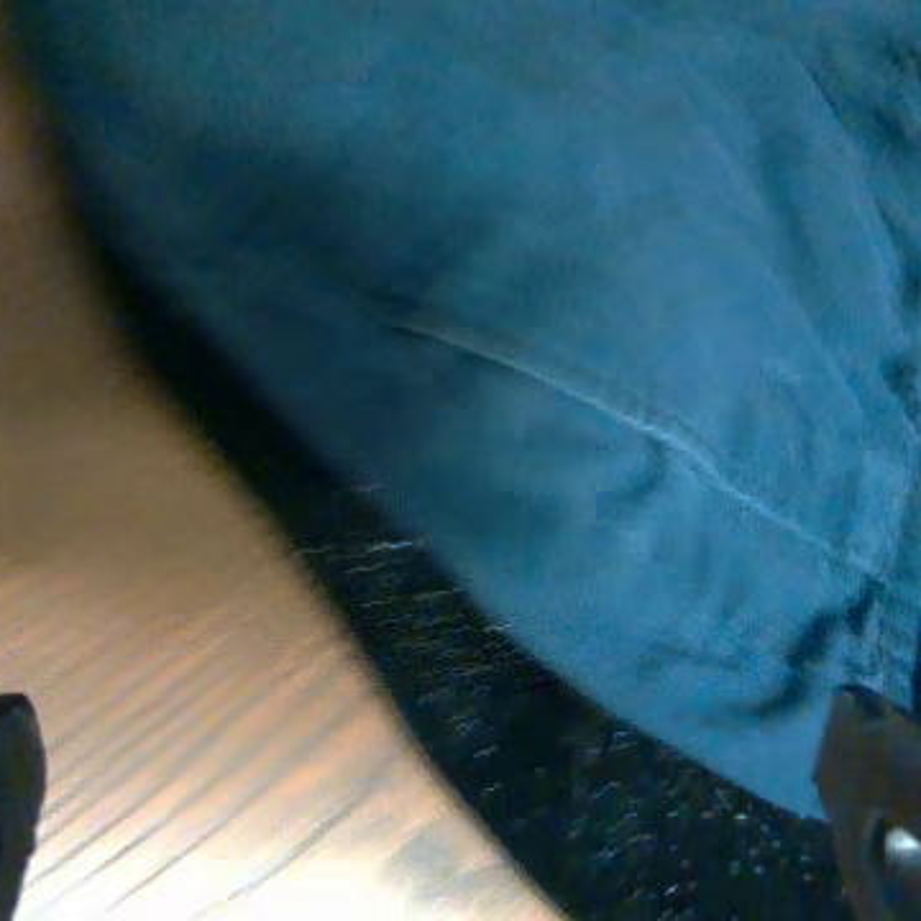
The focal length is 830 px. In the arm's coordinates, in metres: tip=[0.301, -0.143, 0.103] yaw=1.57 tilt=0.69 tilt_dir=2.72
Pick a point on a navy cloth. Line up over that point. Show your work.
Navy cloth: at (684, 244)
Going straight down, the gripper lands at: (275, 687)
Error right in the image: about 0.100 m
Error up in the image: about 0.116 m
Image right, in the arm's axes = (cos(yaw), sin(yaw)) = (cos(1.57), sin(1.57)) = (0.001, 1.000)
Image up, in the arm's axes = (-sin(yaw), cos(yaw)) = (-1.000, 0.001)
Move = error right * image right + error up * image up = 0.100 * (0.001, 1.000) + 0.116 * (-1.000, 0.001) = (-0.116, 0.100) m
New position = tip + move = (0.301, -0.143) + (-0.116, 0.100) = (0.185, -0.043) m
Distance to move = sqrt((-0.116)^2 + 0.100^2) = 0.153 m
Lined up before moving (within 0.02 m)? 0.153 >= 0.02, so no
